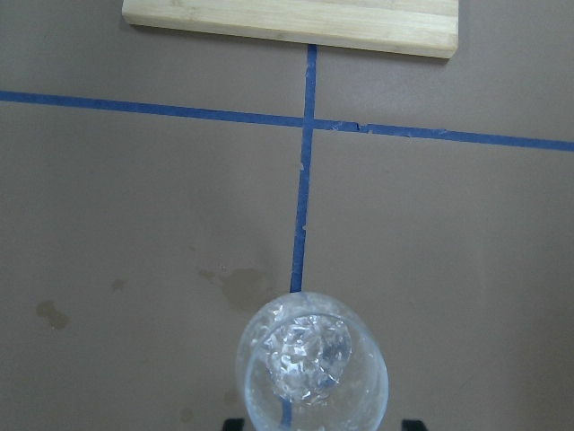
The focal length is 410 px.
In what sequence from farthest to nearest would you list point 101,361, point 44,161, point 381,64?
point 381,64 > point 44,161 > point 101,361

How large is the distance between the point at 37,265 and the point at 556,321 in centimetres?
48.2

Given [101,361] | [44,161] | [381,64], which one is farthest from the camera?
[381,64]

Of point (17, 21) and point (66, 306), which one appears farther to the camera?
point (17, 21)

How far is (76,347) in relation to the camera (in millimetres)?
365

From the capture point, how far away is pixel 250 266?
0.383 meters

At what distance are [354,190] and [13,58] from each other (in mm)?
357

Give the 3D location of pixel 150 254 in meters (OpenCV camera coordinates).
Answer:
(-0.126, 0.037, 0.380)

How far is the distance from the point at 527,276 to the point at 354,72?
10.21 inches

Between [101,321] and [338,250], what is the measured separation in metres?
0.223

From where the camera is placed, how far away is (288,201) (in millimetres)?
395

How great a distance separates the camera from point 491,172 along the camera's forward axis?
409 millimetres

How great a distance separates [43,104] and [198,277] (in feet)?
0.737

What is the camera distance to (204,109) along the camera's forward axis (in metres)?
0.405

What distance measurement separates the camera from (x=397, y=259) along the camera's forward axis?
39.1 centimetres

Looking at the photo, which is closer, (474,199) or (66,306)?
(66,306)

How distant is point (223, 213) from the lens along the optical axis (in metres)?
0.390

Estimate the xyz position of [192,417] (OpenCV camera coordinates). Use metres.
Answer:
(-0.083, 0.177, 0.360)

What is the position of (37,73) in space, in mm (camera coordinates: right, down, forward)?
(-245, -137, 403)

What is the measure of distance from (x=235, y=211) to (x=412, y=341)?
202 mm

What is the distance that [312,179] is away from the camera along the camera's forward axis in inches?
15.71

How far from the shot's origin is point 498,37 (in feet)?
1.420

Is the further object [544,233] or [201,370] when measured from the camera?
[544,233]
